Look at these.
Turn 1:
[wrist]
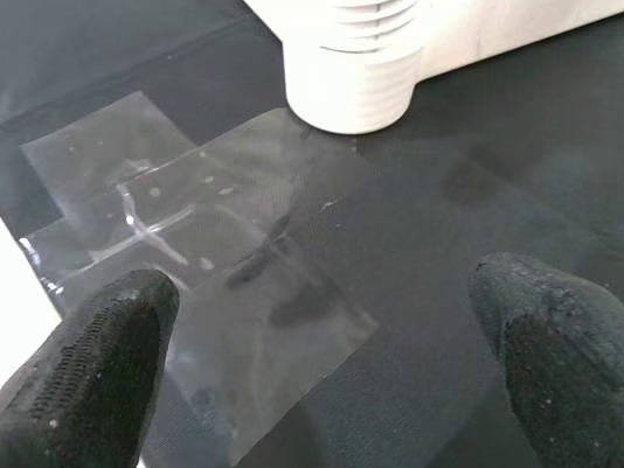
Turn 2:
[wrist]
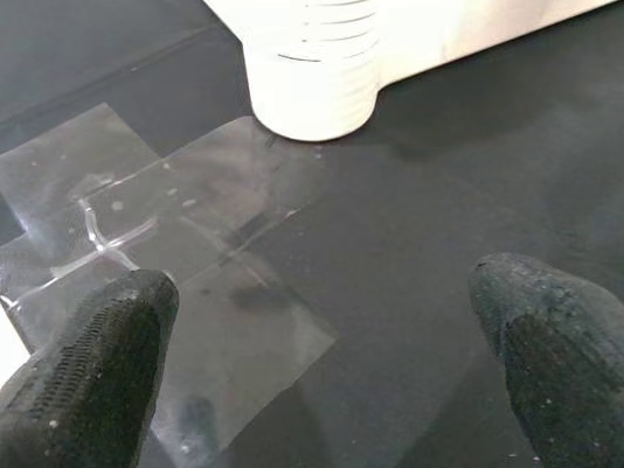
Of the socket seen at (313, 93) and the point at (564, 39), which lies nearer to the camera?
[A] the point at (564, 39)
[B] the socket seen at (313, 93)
B

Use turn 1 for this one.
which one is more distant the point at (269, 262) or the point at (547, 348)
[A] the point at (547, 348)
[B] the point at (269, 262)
B

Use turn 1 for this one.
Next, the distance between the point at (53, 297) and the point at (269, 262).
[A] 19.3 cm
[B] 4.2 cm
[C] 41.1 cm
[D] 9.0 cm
D

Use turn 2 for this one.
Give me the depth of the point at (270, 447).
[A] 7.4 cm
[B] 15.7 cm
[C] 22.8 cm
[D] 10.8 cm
B

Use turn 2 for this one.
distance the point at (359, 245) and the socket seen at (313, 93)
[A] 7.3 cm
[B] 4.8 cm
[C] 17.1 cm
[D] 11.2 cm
A

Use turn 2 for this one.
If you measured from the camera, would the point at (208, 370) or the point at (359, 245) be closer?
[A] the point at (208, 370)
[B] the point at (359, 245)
A

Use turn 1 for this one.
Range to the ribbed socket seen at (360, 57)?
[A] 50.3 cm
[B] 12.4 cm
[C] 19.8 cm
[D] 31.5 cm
C

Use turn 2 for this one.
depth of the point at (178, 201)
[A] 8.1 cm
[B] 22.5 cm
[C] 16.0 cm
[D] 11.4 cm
B

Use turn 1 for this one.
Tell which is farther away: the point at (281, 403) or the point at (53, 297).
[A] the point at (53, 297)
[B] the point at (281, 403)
A

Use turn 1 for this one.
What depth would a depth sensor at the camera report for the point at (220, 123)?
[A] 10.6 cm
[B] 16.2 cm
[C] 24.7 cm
C

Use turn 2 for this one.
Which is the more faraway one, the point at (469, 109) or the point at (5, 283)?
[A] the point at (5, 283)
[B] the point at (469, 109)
B

